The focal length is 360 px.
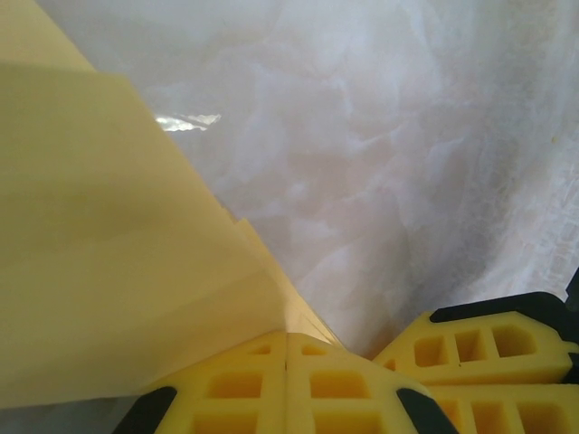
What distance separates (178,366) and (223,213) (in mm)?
32

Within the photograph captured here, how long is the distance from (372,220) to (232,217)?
0.048 m

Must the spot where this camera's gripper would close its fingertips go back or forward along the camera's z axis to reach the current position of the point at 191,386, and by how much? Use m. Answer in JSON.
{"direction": "back", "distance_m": 0.029}

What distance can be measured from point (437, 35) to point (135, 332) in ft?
0.349

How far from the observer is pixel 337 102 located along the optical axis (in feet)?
0.273

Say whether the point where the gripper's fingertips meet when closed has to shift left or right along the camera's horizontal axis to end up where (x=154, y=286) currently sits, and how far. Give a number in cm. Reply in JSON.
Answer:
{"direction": "left", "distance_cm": 2.4}

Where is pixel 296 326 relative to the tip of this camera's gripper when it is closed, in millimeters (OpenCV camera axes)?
(3, -6, 1)

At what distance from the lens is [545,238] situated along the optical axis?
227 millimetres

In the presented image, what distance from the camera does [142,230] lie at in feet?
0.201

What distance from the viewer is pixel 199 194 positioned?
2.66 inches

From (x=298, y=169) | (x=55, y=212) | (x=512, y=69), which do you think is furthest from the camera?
(x=512, y=69)

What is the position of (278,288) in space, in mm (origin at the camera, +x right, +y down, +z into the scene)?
(-1, 17, 87)

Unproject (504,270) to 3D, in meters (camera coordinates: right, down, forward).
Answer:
(0.121, 0.028, 0.194)

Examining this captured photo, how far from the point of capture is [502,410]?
0.271ft

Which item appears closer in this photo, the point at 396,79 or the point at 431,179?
the point at 396,79

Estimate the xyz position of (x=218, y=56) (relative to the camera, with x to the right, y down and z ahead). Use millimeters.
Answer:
(-12, -29, 63)

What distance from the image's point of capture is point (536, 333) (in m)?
0.096

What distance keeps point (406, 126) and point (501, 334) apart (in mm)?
67

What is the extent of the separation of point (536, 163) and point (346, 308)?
13.9 centimetres

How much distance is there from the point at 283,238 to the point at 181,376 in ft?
0.120

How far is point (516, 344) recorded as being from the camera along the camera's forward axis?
10.1cm

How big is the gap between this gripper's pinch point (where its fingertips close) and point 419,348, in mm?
46

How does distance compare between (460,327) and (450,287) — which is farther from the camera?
(450,287)

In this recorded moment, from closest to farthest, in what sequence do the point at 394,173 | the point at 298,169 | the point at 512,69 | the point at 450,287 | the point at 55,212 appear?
the point at 55,212 < the point at 298,169 < the point at 394,173 < the point at 512,69 < the point at 450,287

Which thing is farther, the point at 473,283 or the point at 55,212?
the point at 473,283

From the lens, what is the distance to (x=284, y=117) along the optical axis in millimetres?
75

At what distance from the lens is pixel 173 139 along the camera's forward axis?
62 millimetres
